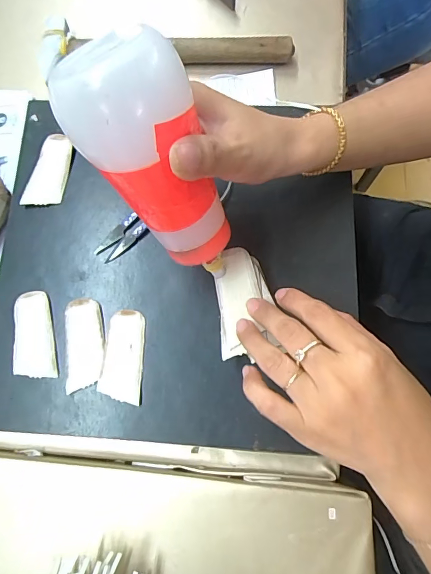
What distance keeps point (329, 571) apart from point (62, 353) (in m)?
0.26

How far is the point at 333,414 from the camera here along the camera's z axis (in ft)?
0.71

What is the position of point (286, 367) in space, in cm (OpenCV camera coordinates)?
(4.3, 4.8, 23.1)

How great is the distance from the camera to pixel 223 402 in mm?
295

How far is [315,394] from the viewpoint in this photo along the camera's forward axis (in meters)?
0.22

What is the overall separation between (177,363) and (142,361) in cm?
2.8

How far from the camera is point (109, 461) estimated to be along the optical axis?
1.029ft

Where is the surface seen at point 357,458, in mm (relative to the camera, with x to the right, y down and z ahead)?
(82, 99, 221)

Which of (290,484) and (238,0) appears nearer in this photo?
(290,484)

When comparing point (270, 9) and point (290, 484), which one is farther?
point (270, 9)

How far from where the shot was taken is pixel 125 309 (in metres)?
0.32

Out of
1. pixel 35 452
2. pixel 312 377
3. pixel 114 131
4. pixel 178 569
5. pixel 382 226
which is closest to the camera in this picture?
pixel 114 131

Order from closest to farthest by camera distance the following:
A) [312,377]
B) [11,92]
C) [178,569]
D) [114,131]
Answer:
[114,131], [312,377], [178,569], [11,92]

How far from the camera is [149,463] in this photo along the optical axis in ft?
1.03

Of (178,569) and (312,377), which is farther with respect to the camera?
(178,569)

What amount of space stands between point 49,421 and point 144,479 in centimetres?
8.8

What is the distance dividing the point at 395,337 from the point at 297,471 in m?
0.16

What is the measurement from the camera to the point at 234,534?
289mm

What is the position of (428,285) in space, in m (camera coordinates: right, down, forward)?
(0.208, -0.002, 0.374)

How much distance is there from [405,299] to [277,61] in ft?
0.90

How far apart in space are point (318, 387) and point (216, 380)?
99 millimetres

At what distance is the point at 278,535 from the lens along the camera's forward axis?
11.29 inches

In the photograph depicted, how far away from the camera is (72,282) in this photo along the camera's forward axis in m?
0.32
